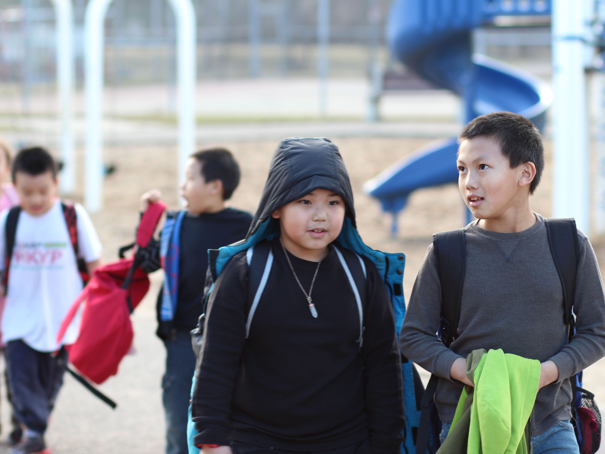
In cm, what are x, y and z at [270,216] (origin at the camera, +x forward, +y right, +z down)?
(506, -10, -3)

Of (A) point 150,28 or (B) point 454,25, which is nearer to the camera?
(B) point 454,25

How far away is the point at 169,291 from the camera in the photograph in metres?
6.96

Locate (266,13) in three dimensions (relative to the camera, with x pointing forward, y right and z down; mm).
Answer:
(62008, -1420, -8458)

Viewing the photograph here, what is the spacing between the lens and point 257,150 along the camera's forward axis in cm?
3422

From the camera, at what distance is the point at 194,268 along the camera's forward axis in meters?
6.96

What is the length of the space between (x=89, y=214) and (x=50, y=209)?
52.0 feet

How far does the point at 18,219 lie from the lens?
816cm

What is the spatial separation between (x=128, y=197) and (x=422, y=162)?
7.37m

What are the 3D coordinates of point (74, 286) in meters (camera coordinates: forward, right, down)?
(8.20, -1.20, 0.31)

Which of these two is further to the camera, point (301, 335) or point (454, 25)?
point (454, 25)

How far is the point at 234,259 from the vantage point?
16.2ft

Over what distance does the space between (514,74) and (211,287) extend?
21518 mm

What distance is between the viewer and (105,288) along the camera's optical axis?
7.14 metres

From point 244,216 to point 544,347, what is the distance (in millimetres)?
2865

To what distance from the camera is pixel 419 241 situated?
21.1 metres

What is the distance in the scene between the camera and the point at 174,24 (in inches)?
2409

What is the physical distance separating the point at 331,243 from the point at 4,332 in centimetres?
330

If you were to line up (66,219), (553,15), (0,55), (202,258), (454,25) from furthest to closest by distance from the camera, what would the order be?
(0,55), (454,25), (553,15), (66,219), (202,258)

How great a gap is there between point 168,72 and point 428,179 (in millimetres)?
46037

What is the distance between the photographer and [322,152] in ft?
15.9

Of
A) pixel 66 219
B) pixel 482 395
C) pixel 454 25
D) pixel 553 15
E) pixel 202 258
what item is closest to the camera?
pixel 482 395
